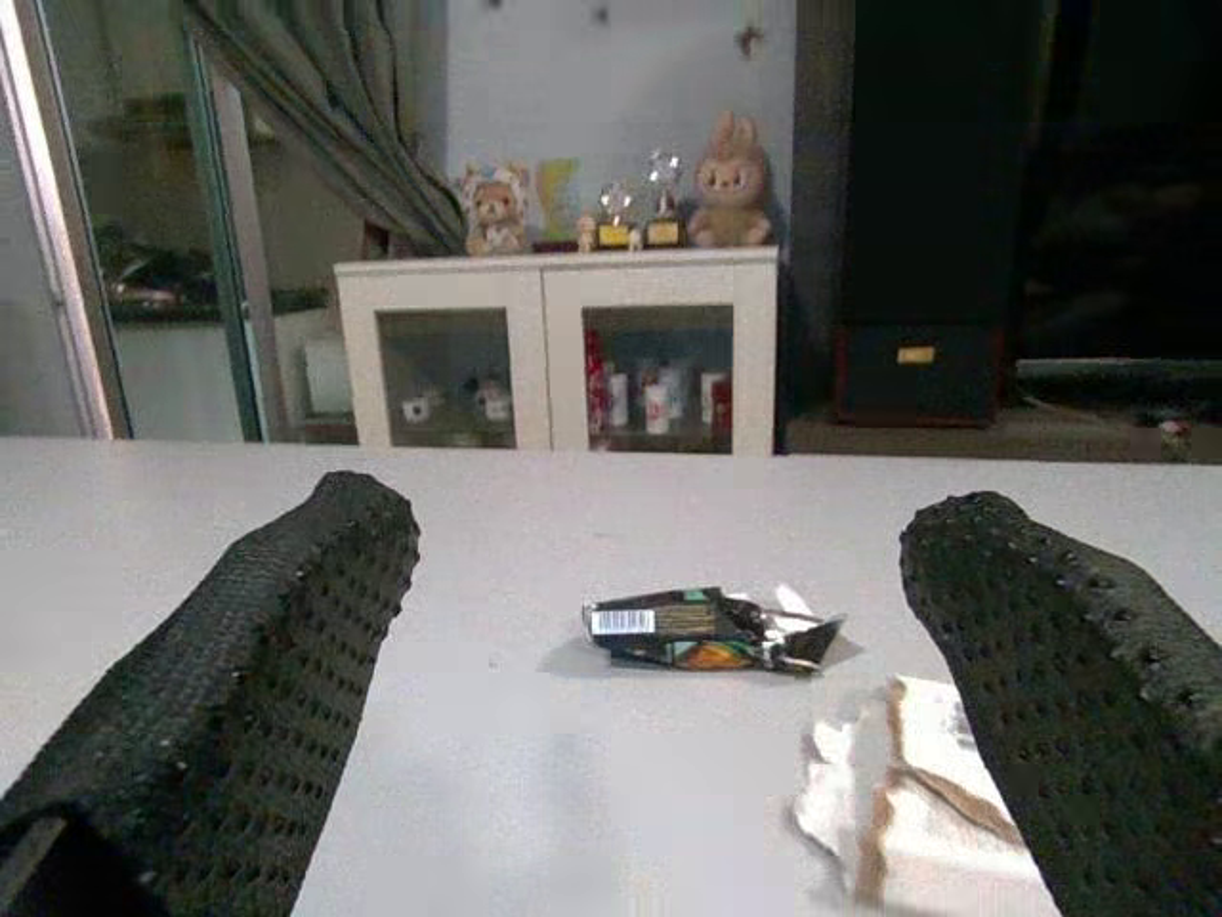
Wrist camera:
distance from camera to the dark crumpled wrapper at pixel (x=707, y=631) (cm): 35.1
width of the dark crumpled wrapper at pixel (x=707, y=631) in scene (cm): 4.0
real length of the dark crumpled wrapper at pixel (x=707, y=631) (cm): 12.1
